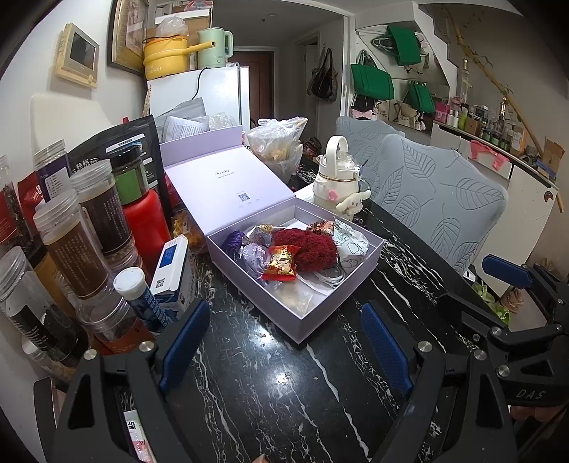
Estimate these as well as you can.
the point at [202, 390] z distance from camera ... 20.6 cm
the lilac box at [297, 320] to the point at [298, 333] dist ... 2.9 cm
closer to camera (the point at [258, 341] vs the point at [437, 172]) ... the point at [258, 341]
